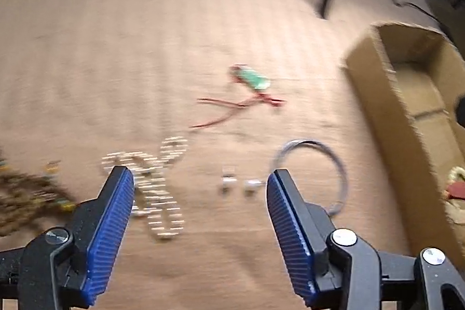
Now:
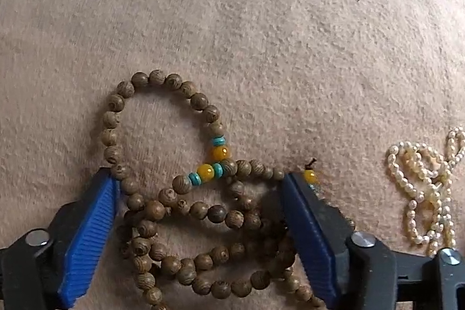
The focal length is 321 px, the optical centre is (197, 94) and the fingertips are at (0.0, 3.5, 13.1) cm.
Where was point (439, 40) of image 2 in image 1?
[162, 80]
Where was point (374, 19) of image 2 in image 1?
[101, 80]
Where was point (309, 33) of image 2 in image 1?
[53, 100]
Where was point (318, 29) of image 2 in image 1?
[59, 96]
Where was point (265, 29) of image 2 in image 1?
[29, 102]
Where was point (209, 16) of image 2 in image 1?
[2, 101]
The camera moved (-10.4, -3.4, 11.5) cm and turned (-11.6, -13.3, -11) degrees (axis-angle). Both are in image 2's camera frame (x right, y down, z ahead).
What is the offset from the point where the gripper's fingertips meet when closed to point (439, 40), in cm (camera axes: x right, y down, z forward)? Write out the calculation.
Match in image 1: (162, 80)
Lens distortion: too large to triangulate
Estimated depth ≈ 15.0 cm
Right of the camera ≈ 14.5 cm
Down from the camera ≈ -3.2 cm
Offset = (right, down, depth) − fingertips = (14.5, -3.2, 15.0) − (0.0, 3.5, 13.1) = (14.5, -6.7, 1.9) cm
Between the fingers? no
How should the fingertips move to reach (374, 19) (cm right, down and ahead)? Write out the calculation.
Match in image 1: (101, 80)
Lens distortion: too large to triangulate
Estimated depth ≈ 14.8 cm
Right of the camera ≈ 9.4 cm
Down from the camera ≈ -4.0 cm
Offset = (right, down, depth) − fingertips = (9.4, -4.0, 14.8) − (0.0, 3.5, 13.1) = (9.4, -7.5, 1.7) cm
Between the fingers? no
